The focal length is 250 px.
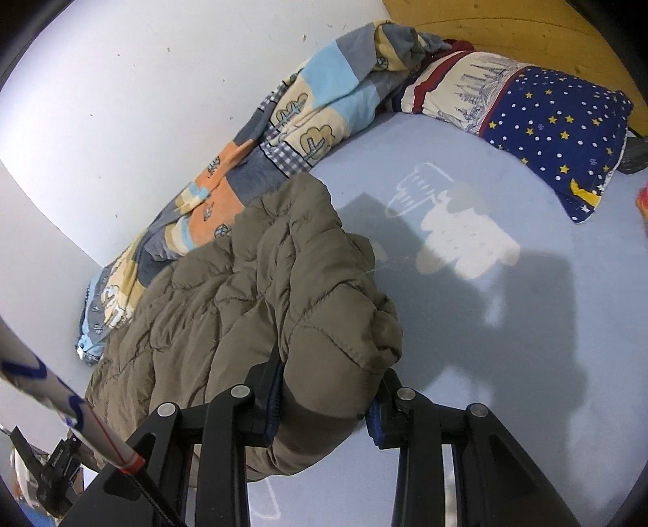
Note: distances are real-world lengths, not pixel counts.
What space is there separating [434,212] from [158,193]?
111.3 centimetres

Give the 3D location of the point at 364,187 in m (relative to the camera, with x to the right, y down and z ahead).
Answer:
(0.077, -0.159, 0.404)

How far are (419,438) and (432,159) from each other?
1.398 ft

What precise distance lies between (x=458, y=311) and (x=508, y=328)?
0.177 ft

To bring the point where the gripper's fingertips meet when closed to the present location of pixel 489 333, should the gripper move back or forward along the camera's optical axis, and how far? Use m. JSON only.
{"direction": "forward", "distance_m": 0.053}

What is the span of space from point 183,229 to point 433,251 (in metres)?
0.592

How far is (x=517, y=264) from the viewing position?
7.76 inches

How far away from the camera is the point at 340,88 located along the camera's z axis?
17.32 inches

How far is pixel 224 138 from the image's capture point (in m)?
0.845

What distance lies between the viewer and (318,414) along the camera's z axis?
0.279ft

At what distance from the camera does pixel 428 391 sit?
7.32 inches

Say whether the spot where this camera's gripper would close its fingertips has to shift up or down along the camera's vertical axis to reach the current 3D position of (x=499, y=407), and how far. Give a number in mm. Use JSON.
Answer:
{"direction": "down", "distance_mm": 66}

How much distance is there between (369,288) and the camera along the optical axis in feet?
0.375

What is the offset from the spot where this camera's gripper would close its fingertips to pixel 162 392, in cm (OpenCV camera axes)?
(-12.4, 5.1, 2.2)

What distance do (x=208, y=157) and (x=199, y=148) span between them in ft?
0.191

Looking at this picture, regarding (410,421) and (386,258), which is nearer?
(410,421)

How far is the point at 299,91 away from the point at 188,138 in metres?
0.576

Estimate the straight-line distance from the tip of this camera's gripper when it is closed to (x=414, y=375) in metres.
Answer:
0.120

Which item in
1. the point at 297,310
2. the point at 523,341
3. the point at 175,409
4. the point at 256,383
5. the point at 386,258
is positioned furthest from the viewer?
the point at 386,258

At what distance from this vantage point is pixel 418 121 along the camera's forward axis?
1.507ft

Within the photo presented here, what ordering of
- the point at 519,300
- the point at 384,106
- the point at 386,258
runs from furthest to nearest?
the point at 384,106
the point at 386,258
the point at 519,300

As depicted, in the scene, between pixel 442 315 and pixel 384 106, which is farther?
pixel 384 106

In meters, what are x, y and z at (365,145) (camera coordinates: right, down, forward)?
(0.103, -0.303, 0.498)

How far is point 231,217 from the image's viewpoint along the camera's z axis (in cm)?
54.8

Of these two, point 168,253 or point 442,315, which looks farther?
point 168,253

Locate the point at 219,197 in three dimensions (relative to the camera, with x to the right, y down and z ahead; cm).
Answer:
(-24.7, -20.4, 55.6)

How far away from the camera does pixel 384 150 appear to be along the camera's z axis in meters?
0.447
